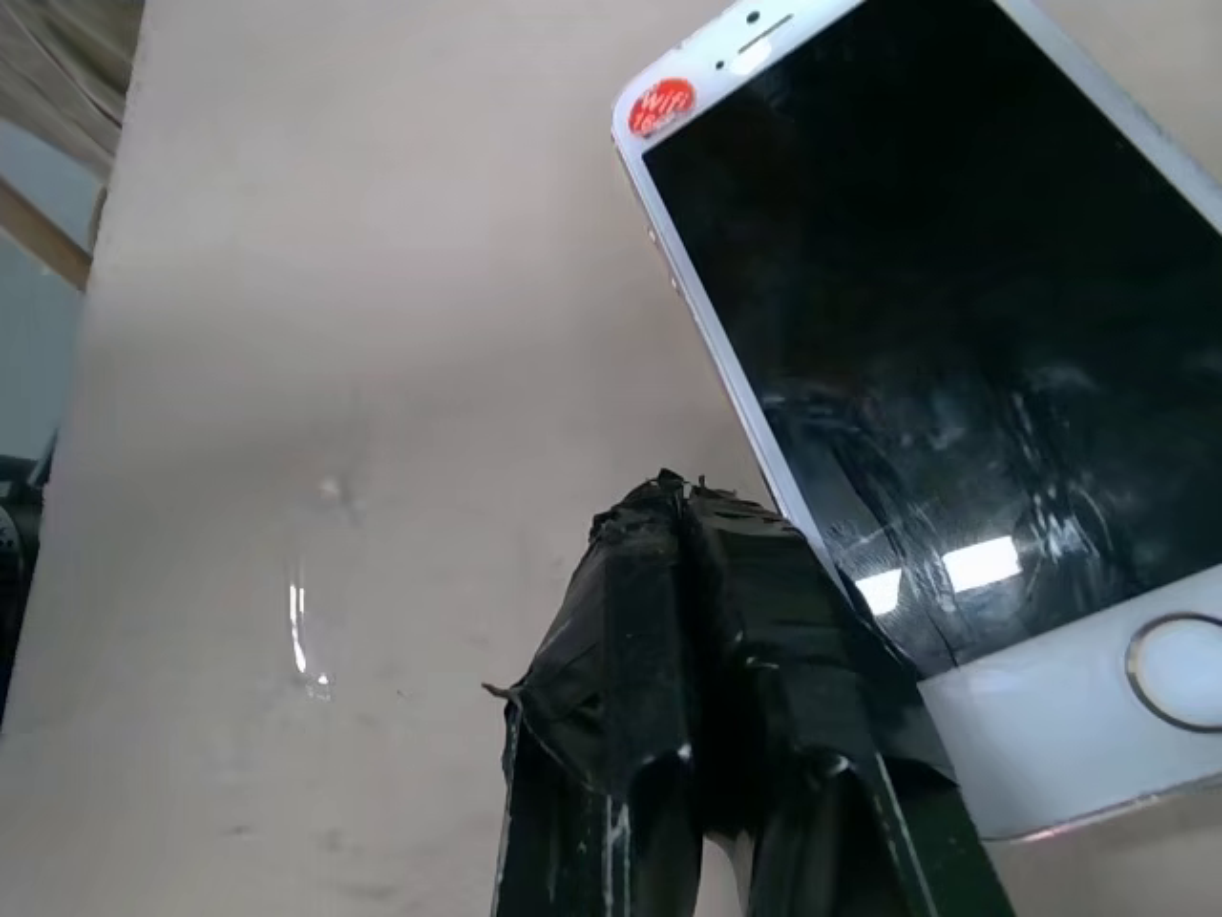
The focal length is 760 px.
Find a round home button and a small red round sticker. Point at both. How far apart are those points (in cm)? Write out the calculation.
Round home button: at (1173, 660), depth ≈ 7.0 cm
Small red round sticker: at (673, 96), depth ≈ 12.7 cm
Offset across the image ≈ 9.0 cm
Depth offset = 12.7 - 7.0 = 5.7 cm
Straight-line distance = √(offset across the image² + depth offset²) = √(9.0² + 5.7²) = 10.7 cm
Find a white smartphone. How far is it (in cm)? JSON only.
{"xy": [944, 256], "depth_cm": 9.5}
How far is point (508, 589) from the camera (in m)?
0.115
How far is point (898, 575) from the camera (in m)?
0.085
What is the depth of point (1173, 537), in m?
0.073
